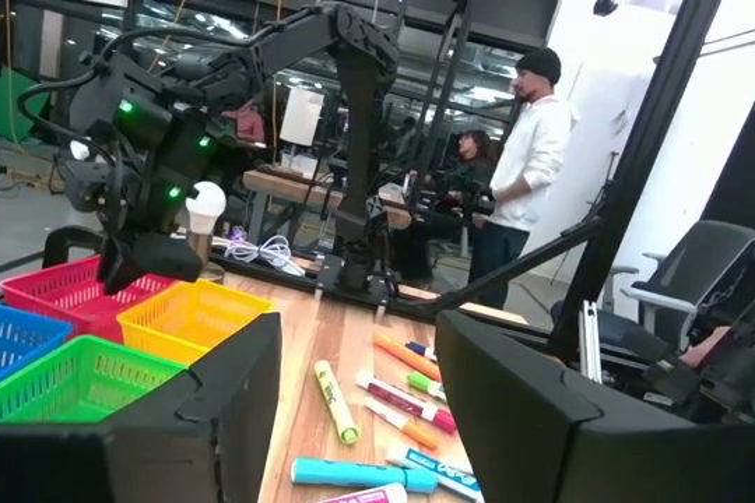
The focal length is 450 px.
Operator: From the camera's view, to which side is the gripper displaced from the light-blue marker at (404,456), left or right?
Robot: left
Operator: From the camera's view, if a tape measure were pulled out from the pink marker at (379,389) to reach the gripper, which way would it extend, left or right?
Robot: left
